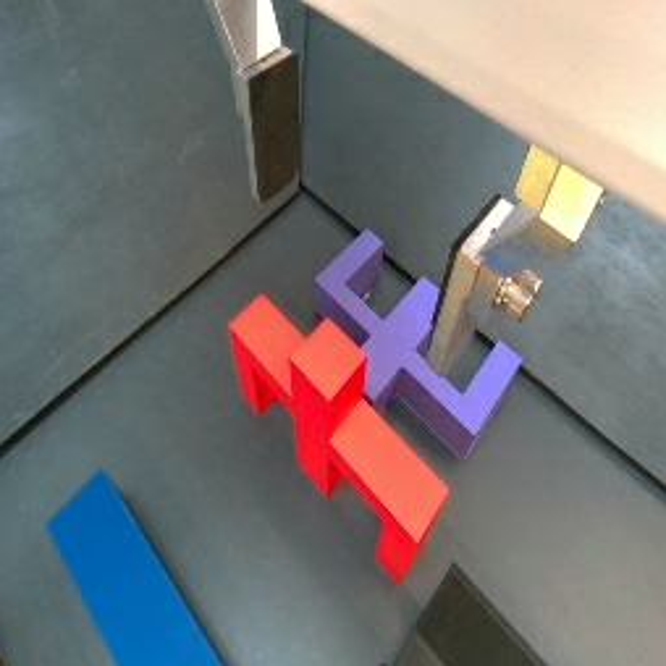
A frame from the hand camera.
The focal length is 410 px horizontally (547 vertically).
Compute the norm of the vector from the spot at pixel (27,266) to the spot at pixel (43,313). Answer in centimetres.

My estimate is 2.8 cm.

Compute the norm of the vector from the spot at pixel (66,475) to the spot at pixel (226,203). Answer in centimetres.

My estimate is 21.7 cm.

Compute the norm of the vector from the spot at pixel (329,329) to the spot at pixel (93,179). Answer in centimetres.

My estimate is 22.8 cm.

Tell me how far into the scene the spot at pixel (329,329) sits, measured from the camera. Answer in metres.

0.230 m.

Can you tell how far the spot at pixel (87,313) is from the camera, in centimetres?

Around 32.1 cm.

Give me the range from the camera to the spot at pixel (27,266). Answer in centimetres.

It's 29.8 cm away.

